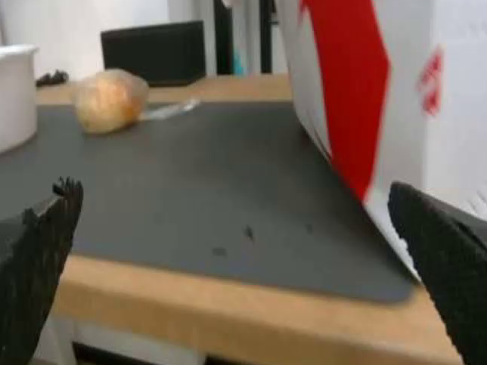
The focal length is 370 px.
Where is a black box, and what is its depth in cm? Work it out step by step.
Location: (154, 51)
Endpoints: (103, 62), (204, 51)
Size in the image = sqrt((204 - 103)^2 + (62 - 51)^2) = 102 px
Physical size ≈ 22.7 cm
Distance from the camera = focal length * physical size / size in the image = 370 * 22.7 / 102 = 82.3 cm
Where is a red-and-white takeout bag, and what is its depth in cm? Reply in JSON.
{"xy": [432, 66], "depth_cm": 17.4}
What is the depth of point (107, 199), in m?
0.35
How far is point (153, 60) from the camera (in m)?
0.78
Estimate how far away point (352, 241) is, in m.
0.25
